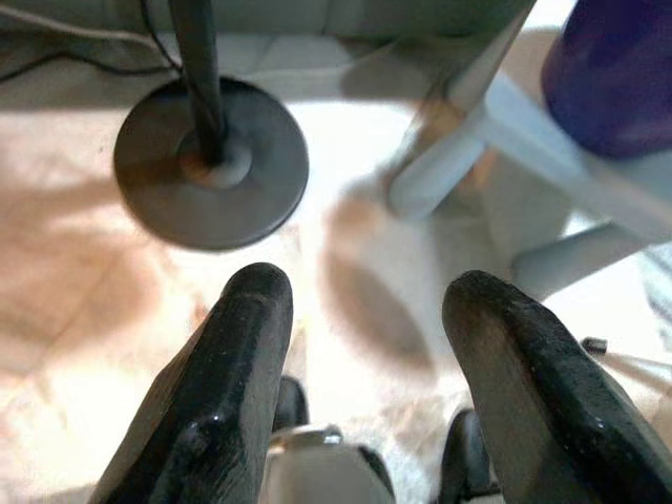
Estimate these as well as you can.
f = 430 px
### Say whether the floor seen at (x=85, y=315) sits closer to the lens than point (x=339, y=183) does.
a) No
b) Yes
b)

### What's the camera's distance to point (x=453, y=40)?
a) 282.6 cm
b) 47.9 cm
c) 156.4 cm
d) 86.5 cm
d)

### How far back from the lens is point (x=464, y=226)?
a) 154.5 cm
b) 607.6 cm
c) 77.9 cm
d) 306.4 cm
c)

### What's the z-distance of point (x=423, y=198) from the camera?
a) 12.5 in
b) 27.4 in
b)

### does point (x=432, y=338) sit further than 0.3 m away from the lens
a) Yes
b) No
a)

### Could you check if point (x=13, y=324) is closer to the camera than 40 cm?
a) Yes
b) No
b)

